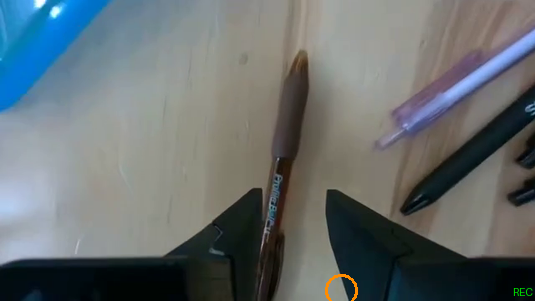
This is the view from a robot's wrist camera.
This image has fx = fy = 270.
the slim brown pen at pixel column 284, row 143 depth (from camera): 0.12 m
